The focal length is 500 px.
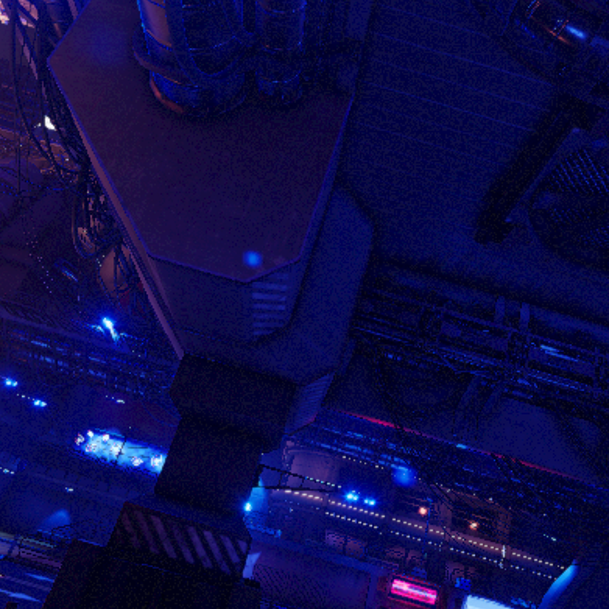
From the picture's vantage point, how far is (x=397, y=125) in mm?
11589

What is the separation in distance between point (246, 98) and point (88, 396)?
43.2 m

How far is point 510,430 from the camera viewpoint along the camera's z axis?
16279 mm

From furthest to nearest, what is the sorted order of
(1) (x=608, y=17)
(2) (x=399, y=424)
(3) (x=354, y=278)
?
(2) (x=399, y=424) → (3) (x=354, y=278) → (1) (x=608, y=17)

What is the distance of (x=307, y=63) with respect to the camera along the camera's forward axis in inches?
378

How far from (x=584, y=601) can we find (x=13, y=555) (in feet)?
114

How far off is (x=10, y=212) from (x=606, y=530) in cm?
4652

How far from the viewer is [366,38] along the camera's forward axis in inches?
398

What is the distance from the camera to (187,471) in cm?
1169

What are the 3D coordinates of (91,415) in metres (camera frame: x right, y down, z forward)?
(-20.59, 10.89, 48.00)

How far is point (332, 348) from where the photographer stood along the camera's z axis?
12480mm

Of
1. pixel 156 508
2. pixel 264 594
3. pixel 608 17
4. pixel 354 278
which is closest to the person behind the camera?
pixel 608 17

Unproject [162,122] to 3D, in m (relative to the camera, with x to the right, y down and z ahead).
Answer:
(-2.67, -3.40, 9.93)

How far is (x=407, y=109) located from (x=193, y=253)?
5.85m

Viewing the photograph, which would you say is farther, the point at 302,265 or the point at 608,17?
the point at 302,265

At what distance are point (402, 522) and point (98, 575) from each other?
33.0m

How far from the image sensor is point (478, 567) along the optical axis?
3792cm

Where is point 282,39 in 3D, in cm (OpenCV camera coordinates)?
(-36, -457, 922)

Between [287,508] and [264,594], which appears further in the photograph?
[287,508]

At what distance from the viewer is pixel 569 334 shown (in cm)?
1616

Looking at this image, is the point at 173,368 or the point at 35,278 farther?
the point at 35,278

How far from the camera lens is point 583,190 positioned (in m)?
10.8

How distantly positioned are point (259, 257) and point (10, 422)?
126 ft
